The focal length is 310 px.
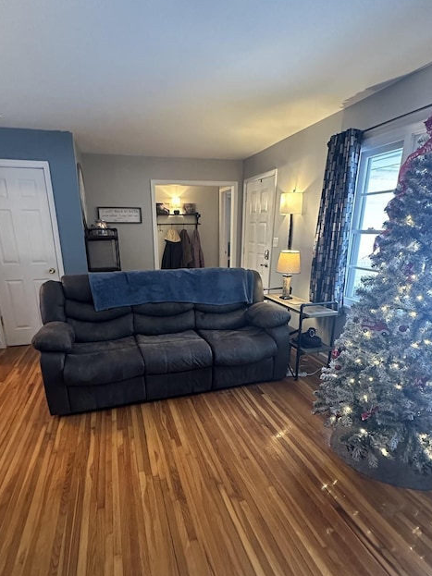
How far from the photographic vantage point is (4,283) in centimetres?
369

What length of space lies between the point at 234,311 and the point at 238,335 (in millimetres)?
396

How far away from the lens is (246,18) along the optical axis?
6.07 ft

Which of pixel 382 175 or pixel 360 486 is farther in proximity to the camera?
pixel 382 175

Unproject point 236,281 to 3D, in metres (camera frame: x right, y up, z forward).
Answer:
(0.21, 0.03, 3.34)

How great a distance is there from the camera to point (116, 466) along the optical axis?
1764mm

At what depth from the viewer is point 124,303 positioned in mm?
2975

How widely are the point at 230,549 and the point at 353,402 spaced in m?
1.11

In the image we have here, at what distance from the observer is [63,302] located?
2836mm

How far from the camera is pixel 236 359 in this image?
8.69 ft

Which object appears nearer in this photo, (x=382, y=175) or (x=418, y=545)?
(x=418, y=545)

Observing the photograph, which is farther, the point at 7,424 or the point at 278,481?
the point at 7,424

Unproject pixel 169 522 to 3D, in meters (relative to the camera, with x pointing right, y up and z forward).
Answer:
(-0.23, -1.18, 1.39)

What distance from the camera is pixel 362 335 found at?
1.94 meters

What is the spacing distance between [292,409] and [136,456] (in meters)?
1.29

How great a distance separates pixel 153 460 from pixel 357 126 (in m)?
3.30

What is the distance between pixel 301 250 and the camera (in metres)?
3.94

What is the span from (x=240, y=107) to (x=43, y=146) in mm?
2221

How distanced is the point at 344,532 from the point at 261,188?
431 cm

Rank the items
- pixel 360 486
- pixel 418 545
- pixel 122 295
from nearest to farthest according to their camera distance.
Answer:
pixel 418 545
pixel 360 486
pixel 122 295

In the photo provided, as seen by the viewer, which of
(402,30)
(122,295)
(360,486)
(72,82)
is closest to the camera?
(360,486)

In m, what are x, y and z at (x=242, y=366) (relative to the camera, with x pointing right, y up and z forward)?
(0.24, -0.73, 2.73)

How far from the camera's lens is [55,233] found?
3.80 meters
